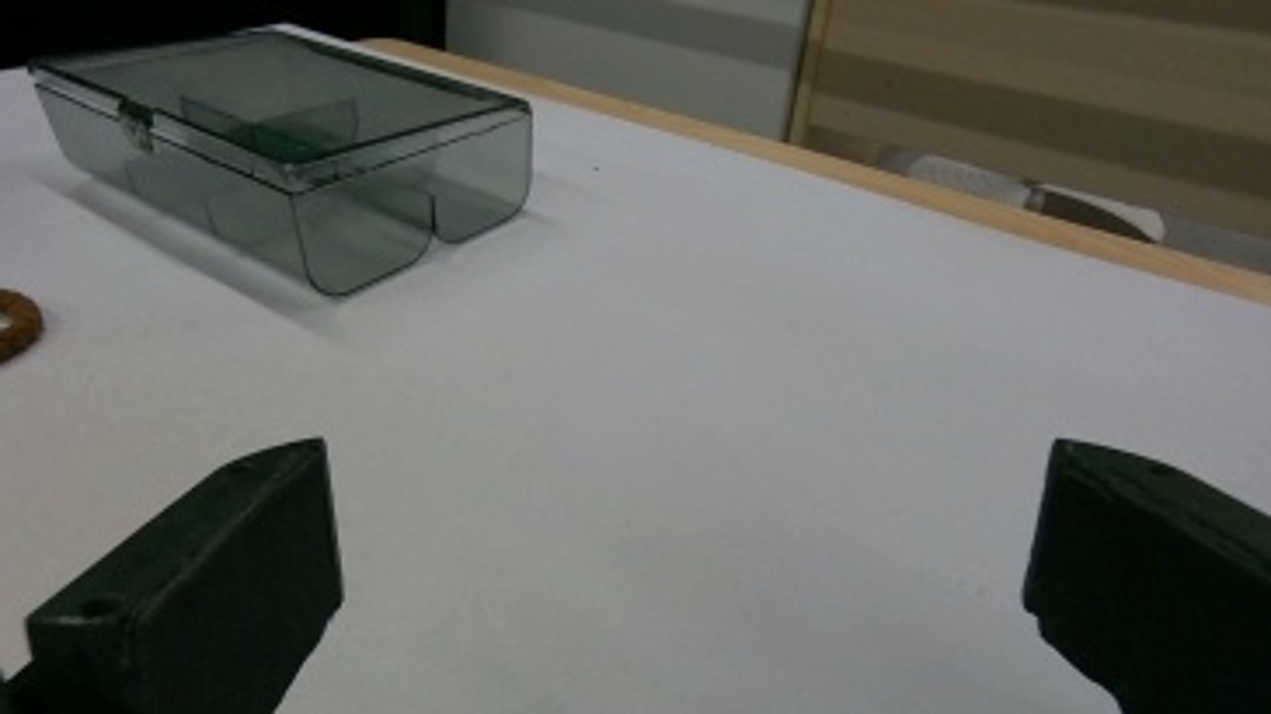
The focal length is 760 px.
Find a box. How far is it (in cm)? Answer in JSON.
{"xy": [283, 148], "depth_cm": 26.0}
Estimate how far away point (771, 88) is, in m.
1.39
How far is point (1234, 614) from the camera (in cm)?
6.7
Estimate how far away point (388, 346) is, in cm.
25.9
